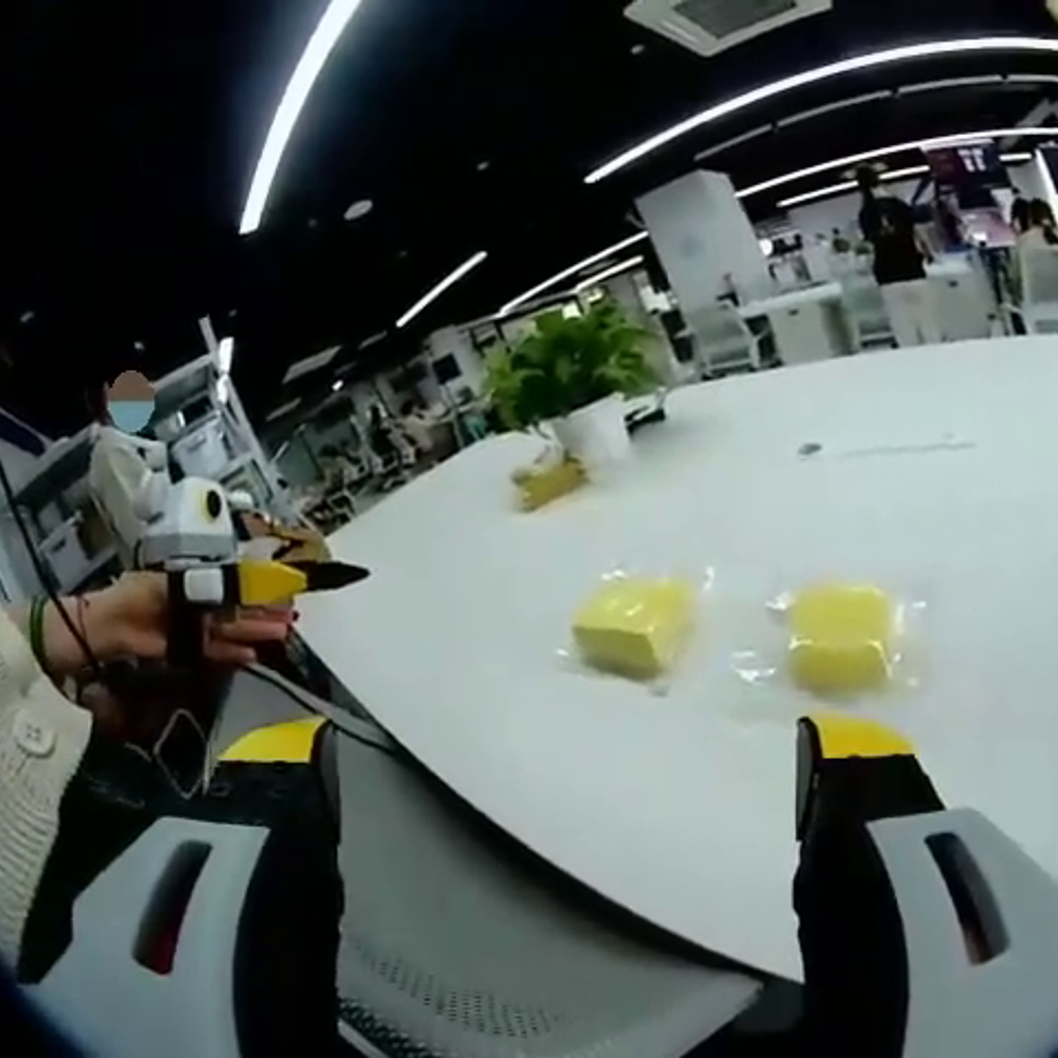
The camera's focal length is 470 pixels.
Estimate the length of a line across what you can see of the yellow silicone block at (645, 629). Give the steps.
Physical span: about 9.8 cm
Edge pixels: (574, 629), (688, 629)
Span in the image = 688 - 574 = 114 px
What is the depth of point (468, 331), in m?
5.26
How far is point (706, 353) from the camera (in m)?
3.57
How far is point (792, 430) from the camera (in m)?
0.69
